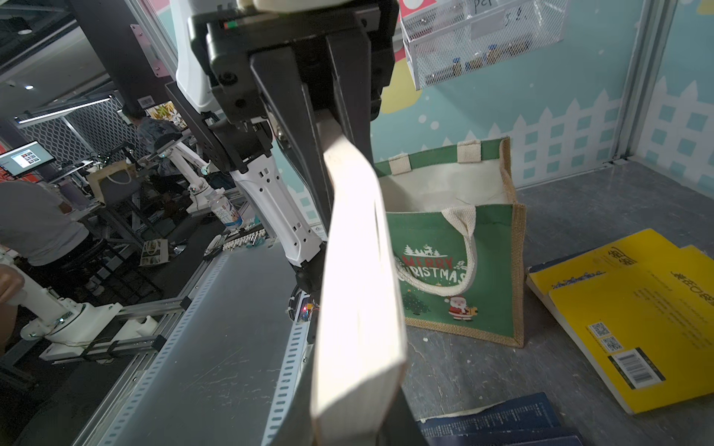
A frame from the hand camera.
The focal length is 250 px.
deeper of point (495, 39) and point (237, 336): Point (237, 336)
distance camera to point (631, 80): 57.1 centimetres
nearer of point (486, 421) and point (132, 341): Point (486, 421)
